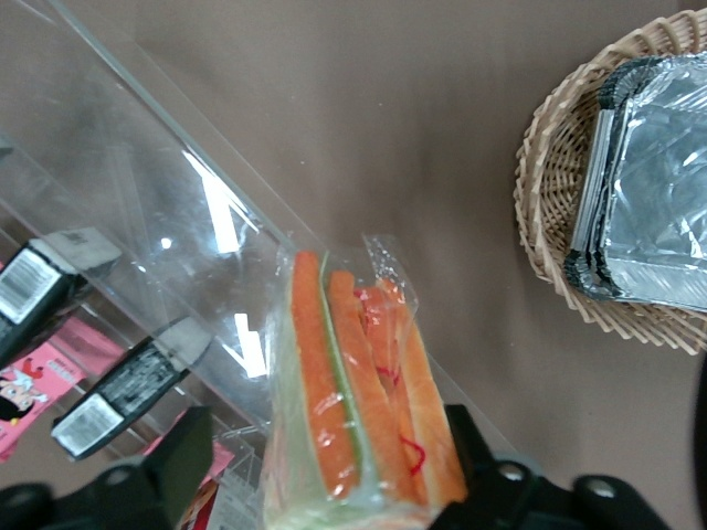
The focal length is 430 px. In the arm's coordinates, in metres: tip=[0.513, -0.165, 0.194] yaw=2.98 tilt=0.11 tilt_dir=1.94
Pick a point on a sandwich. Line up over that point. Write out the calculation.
Sandwich: at (359, 414)
Where the gripper would land: (331, 411)
Error right in the picture ~ 0.009 m
Error up in the picture ~ 0.013 m
Picture right, in the arm's axes = (cos(yaw), sin(yaw)) = (cos(2.98), sin(2.98)) = (-0.987, 0.161)
Picture up, in the arm's axes = (-sin(yaw), cos(yaw)) = (-0.161, -0.987)
Move = error right * picture right + error up * picture up = 0.009 * (-0.987, 0.161) + 0.013 * (-0.161, -0.987) = (-0.011, -0.011) m
Goal = tip + move = (0.513, -0.165) + (-0.011, -0.011) = (0.502, -0.176) m
Length of the move = sqrt((-0.011)**2 + (-0.011)**2) = 0.016 m
Lined up before moving (within 0.02 m)? 0.016 < 0.02, so yes
